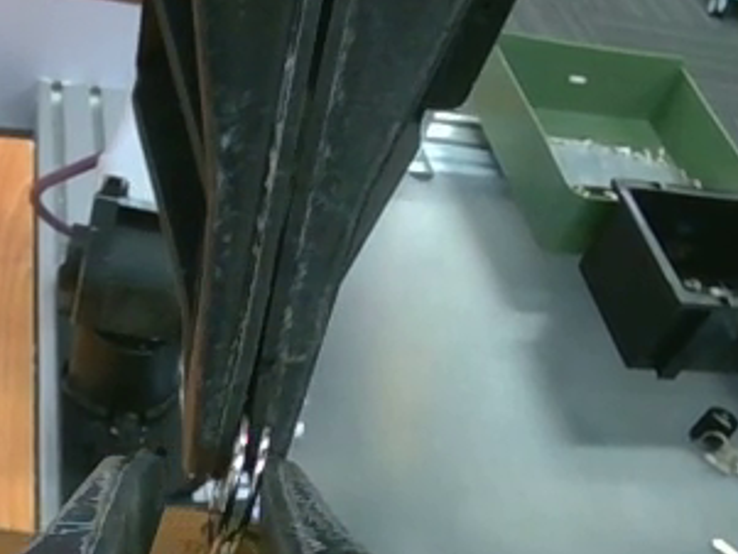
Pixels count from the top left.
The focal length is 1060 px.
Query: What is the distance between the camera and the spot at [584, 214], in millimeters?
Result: 806 millimeters
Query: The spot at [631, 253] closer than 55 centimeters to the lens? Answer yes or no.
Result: no
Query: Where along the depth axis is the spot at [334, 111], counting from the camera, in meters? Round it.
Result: 0.14 meters
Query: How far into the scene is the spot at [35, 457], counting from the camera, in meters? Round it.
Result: 0.55 meters
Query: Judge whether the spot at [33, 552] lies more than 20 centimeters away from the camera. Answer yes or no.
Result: no
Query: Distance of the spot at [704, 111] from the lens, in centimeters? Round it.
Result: 96 centimeters
